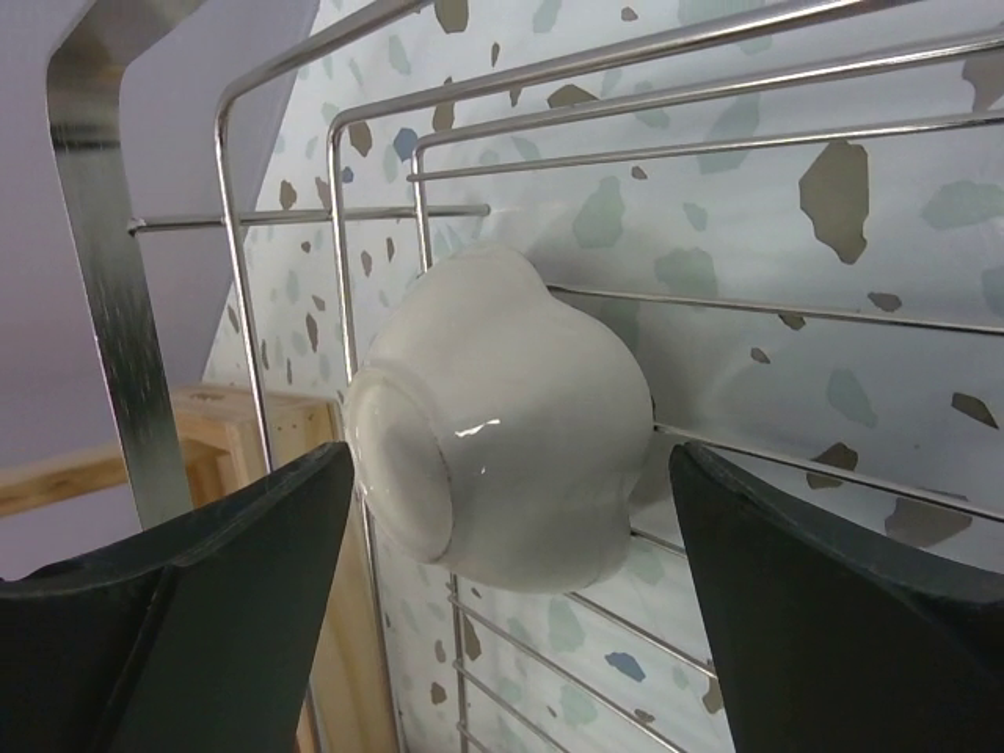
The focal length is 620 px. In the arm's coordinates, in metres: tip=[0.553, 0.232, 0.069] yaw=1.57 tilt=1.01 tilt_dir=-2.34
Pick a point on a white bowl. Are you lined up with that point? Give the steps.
White bowl: pixel (499, 407)
Spot straight below the gripper: (508, 460)
Error right in the image: about 0.008 m
Error up in the image: about 0.017 m
Image right, in the arm's axes = (cos(yaw), sin(yaw)) = (cos(1.57), sin(1.57)) = (0.001, 1.000)
Image up, in the arm's axes = (-sin(yaw), cos(yaw)) = (-1.000, 0.001)
Move = error right * image right + error up * image up = 0.008 * (0.001, 1.000) + 0.017 * (-1.000, 0.001) = (-0.017, 0.008) m
Target = tip + move = (0.553, 0.232) + (-0.017, 0.008) = (0.536, 0.240) m
Length of the move = sqrt((-0.017)^2 + 0.008^2) = 0.019 m
Lined up (within 0.02 m)? 0.019 < 0.02, so yes
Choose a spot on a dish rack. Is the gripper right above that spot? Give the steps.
Dish rack: pixel (113, 273)
Spot straight below the gripper: (508, 460)
Error right in the image: about -0.073 m
Error up in the image: about 0.045 m
Image right, in the arm's axes = (cos(yaw), sin(yaw)) = (cos(1.57), sin(1.57)) = (0.001, 1.000)
Image up, in the arm's axes = (-sin(yaw), cos(yaw)) = (-1.000, 0.001)
Move = error right * image right + error up * image up = -0.073 * (0.001, 1.000) + 0.045 * (-1.000, 0.001) = (-0.045, -0.073) m
Target = tip + move = (0.553, 0.232) + (-0.045, -0.073) = (0.508, 0.159) m
Length of the move = sqrt((-0.045)^2 + (-0.073)^2) = 0.086 m
Lined up (within 0.02 m)? 0.086 >= 0.02, so no
